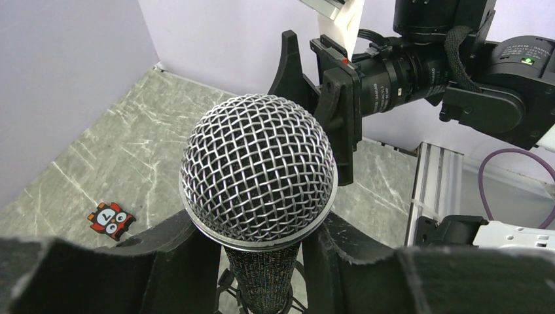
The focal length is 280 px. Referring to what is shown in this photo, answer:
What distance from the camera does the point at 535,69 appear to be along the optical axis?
20.3 cm

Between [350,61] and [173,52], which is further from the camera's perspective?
[173,52]

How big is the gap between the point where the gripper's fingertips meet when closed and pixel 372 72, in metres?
0.154

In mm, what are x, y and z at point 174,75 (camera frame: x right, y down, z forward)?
(-272, -221, 748)

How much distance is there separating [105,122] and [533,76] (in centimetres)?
72.2

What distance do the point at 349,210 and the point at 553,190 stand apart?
1.460ft

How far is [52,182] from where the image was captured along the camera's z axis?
54.8 centimetres

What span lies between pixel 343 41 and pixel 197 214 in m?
0.186

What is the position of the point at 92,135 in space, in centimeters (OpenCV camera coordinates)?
(-40.5, -5.1, 61.6)

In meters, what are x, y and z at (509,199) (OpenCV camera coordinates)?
(0.479, 0.084, 0.574)

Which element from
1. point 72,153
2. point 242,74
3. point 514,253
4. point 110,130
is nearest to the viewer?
point 514,253

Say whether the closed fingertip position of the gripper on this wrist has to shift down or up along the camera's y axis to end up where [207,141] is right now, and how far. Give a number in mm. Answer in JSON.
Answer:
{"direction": "up", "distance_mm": 22}

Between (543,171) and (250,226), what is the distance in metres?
0.756

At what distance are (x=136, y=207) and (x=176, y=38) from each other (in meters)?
0.418

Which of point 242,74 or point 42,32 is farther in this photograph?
point 242,74

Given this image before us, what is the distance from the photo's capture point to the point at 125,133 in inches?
24.56

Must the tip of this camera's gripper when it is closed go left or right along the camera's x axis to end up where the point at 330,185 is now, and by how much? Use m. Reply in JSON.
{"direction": "right", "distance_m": 0.023}

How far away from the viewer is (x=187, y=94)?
27.57 inches

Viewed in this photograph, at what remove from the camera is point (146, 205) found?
0.532m

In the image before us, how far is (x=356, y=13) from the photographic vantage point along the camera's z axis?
0.206m

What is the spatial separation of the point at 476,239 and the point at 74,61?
29.32 inches

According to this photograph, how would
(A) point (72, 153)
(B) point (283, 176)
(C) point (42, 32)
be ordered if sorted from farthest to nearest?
1. (A) point (72, 153)
2. (C) point (42, 32)
3. (B) point (283, 176)

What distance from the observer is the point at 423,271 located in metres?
0.032

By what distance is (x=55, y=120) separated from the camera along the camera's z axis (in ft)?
1.821

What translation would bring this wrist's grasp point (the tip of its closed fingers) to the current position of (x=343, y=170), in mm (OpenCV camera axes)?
(63, -8, 92)

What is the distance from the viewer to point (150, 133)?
2.058 feet
